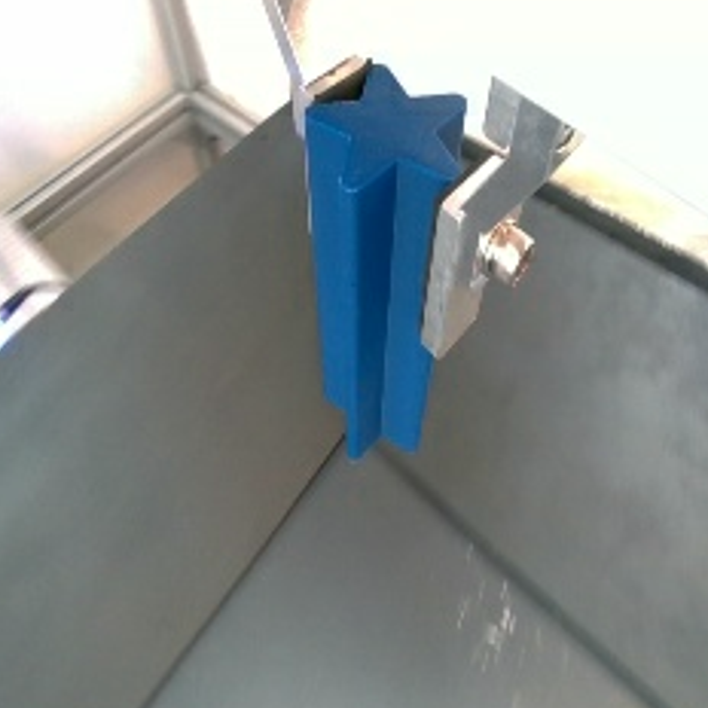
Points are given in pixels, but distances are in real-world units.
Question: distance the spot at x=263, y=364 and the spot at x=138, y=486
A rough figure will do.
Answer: about 12 centimetres

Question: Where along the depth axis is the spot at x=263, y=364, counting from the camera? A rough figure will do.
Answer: about 40 centimetres

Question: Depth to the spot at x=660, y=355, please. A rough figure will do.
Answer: about 33 centimetres

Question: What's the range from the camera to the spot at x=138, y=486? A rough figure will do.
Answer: about 34 centimetres

